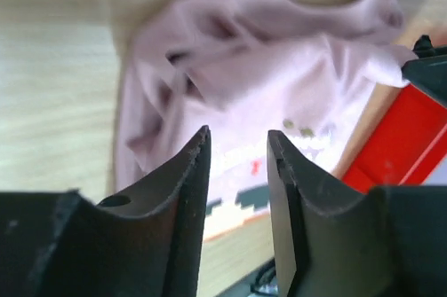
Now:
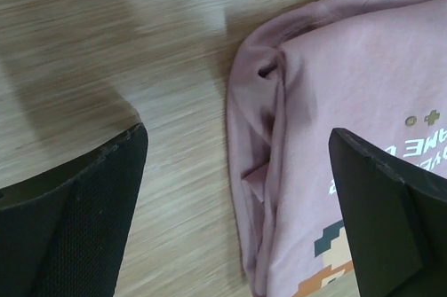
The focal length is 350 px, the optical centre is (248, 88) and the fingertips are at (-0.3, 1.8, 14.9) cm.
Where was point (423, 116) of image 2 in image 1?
[298, 125]
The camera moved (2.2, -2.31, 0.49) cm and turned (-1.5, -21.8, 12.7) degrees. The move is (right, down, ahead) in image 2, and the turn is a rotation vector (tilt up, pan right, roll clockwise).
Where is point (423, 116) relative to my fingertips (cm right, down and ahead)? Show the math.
Match in image 1: (298, 125)
Lens distortion: small
With the camera's turn undone = (298, 125) rotated by (1.5, 21.8, -12.7) degrees = (455, 91)
Disparity in x = 455 − 423 = 32 px
Pixels from centre = 455 − 248 = 207 px
Depth = (focal length × move right − pixels from centre × move ahead) / disparity = (350 × 2.2 − 207 × 0.49) / 32 = (770 − 101.43) / 32 = 668.57 / 32 = 20.9 cm
Right of the camera = (x − centre x) × depth / focal length = (423 − 248) × 20.9 / 350 = 10.4 cm
Down from the camera = (y − centre y) × depth / focal length = (116 − 88) × 20.9 / 350 = 1.7 cm
Offset = (right, down, depth) − fingertips = (10.4, 1.7, 20.9) − (-0.3, 1.8, 14.9) = (10.7, -0.1, 6.0) cm
Between the fingers? no
